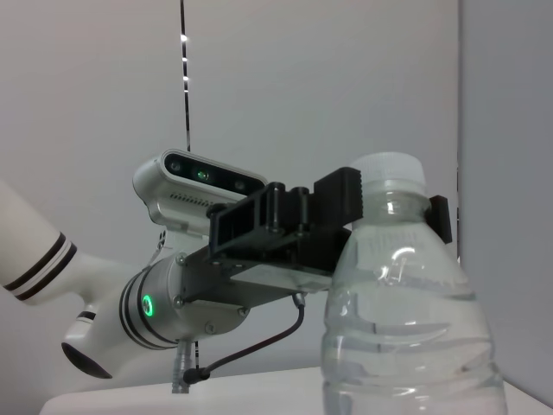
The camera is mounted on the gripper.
The spot at pixel (79, 199) appears at a camera distance of 71.8 cm.
The z-distance from the camera to the spot at pixel (79, 146) is 71.4 cm.
In camera coordinates, the spot at pixel (25, 355) has a depth of 69.7 cm.
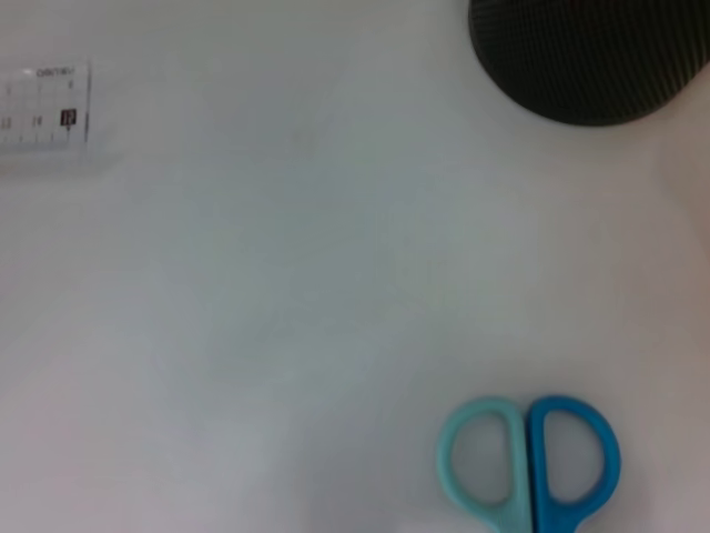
The spot at pixel (527, 420) appears at a camera distance of 20.1 cm.
The z-distance from the camera to the spot at pixel (340, 261) is 21.2 cm.
In camera coordinates, the spot at pixel (393, 466) has a depth of 19.9 cm.
